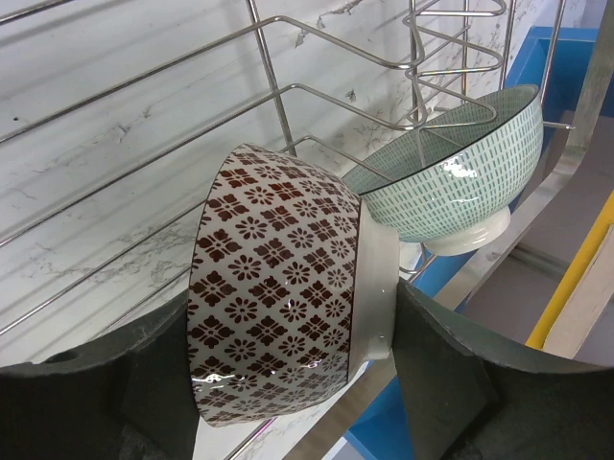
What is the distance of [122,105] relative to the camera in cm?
16.3

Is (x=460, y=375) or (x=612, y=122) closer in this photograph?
(x=460, y=375)

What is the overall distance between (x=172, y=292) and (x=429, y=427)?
17.0 cm

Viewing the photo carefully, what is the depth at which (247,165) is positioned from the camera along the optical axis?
0.123 metres

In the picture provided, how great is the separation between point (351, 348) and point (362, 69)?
19.7 cm

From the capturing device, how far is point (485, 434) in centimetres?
6.6

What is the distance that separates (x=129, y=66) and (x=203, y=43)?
0.036 m

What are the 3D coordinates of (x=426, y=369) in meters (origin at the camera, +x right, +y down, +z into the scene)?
(0.030, 0.035, 0.094)

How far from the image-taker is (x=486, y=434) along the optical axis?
0.065 meters

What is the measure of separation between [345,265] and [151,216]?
122mm

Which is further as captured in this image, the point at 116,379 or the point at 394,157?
the point at 394,157

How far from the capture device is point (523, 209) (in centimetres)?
26.1

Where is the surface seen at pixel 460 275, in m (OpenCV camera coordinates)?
(0.098, 0.028, 0.235)

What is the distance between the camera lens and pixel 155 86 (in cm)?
16.9

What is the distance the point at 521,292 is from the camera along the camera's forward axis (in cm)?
69.8

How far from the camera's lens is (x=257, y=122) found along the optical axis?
0.212 meters

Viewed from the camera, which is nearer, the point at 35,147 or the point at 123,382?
the point at 123,382

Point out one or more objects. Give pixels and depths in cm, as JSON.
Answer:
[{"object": "pale teal bowl", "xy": [451, 187], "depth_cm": 15.5}, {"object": "brown-and-white patterned bowl", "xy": [278, 287], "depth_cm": 10.6}, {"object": "dish rack", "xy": [278, 105], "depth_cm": 21.7}]
